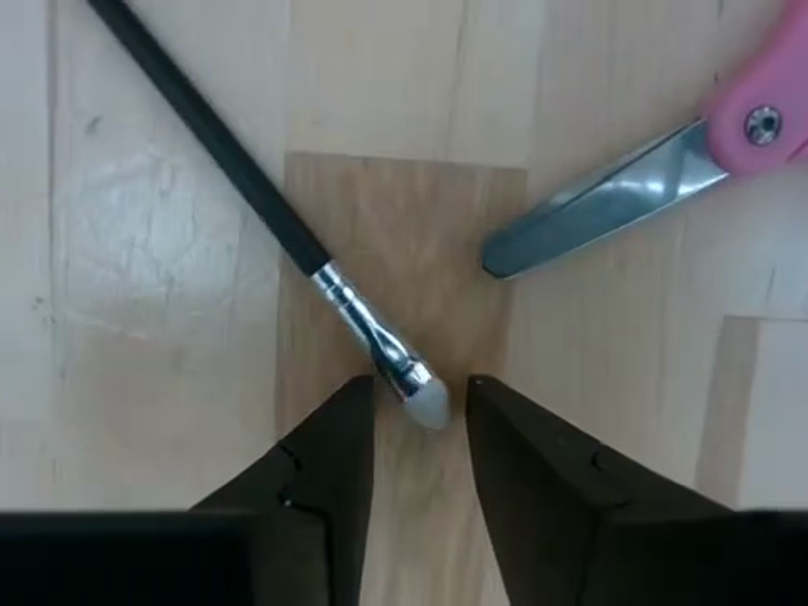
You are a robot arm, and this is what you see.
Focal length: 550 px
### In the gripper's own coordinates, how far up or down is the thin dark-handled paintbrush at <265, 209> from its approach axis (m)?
up by 0.038 m

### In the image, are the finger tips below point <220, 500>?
no

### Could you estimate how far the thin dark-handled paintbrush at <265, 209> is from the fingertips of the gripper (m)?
0.049 m

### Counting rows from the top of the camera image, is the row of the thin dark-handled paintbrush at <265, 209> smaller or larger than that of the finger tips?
smaller

